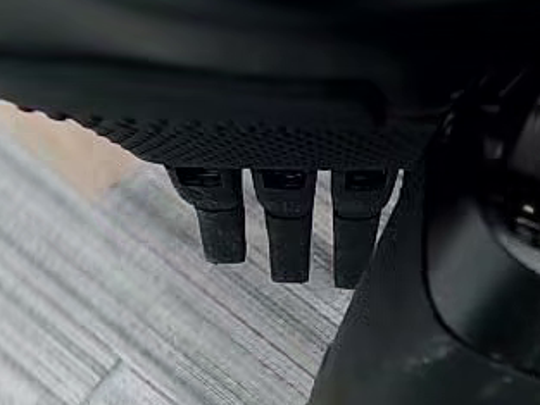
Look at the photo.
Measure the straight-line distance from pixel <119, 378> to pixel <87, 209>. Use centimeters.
Roughly 17.9 cm.
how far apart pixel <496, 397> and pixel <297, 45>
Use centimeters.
Roughly 4.5 cm.
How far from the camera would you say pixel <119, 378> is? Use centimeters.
Roughly 52.3 cm.
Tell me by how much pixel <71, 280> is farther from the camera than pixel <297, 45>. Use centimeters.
Roughly 50.7 cm.
